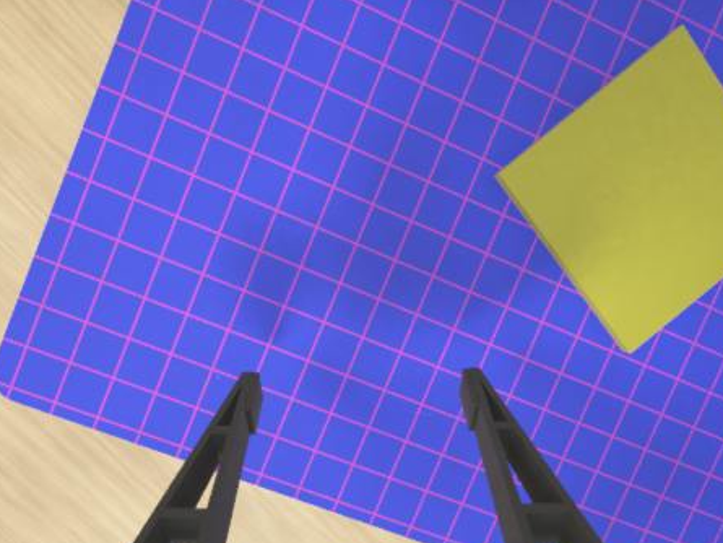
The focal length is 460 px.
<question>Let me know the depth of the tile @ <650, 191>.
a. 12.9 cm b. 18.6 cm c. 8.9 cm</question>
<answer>b</answer>
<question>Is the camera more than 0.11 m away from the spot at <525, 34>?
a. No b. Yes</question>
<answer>b</answer>
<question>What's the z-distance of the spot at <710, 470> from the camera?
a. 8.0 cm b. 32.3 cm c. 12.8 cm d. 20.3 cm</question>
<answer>d</answer>
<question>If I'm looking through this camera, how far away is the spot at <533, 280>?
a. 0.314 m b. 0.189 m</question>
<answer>b</answer>
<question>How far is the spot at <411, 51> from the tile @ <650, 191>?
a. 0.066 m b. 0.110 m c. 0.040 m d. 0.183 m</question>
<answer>b</answer>
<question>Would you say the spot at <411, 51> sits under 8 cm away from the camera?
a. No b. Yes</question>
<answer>a</answer>
